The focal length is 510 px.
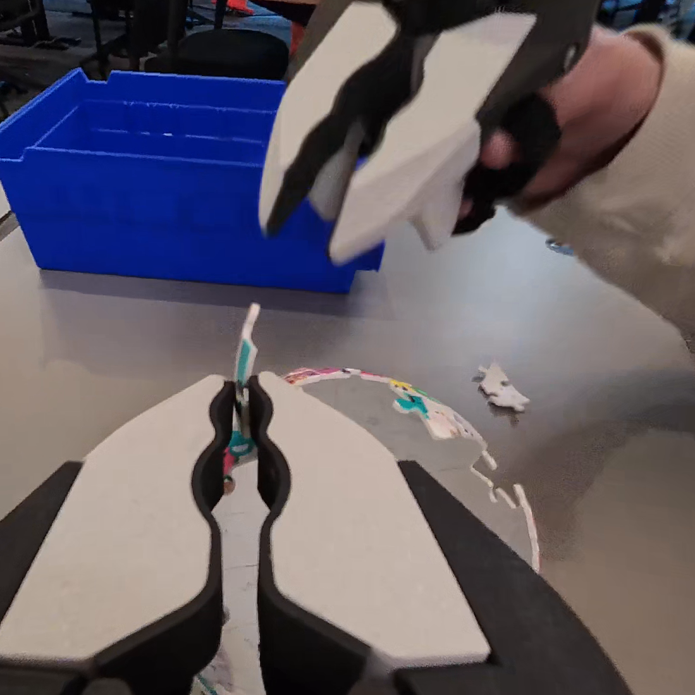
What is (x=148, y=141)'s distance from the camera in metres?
0.53

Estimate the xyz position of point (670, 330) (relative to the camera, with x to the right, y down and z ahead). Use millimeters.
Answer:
(245, -6, 471)

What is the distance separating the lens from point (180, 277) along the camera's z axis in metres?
0.42

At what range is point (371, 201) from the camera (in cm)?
17.1

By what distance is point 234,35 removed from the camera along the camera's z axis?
206.8 centimetres

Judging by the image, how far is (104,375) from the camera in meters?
0.32

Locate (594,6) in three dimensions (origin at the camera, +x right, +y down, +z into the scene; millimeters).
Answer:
(68, -98, 186)

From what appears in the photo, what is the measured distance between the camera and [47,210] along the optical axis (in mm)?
365

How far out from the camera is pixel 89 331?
35.0cm

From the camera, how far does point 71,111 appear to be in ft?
1.57

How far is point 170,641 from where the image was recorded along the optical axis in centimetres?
5.9

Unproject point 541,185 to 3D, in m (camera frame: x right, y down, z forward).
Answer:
(0.088, -0.075, 0.288)

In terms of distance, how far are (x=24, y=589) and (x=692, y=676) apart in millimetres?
288

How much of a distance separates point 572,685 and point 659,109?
273 millimetres
